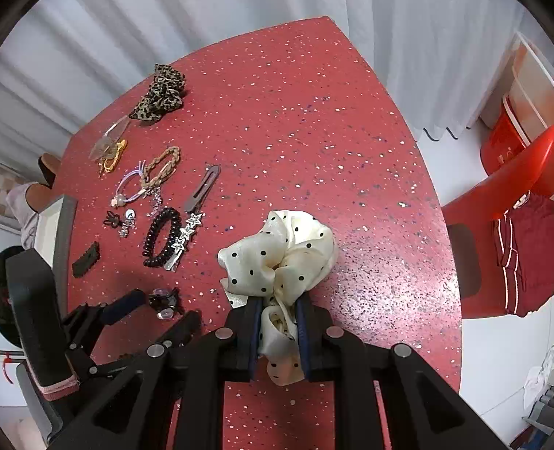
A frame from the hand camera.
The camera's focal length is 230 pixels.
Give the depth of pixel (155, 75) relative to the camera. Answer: Pixel (155, 75) sits about 271 millimetres away.
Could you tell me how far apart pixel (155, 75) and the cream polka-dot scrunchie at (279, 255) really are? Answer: It comes to 370 millimetres.
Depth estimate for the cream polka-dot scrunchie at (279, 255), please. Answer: Its depth is about 106 millimetres.
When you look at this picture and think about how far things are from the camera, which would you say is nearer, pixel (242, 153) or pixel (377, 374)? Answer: pixel (377, 374)
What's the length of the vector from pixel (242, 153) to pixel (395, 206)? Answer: That's roughly 151 millimetres.
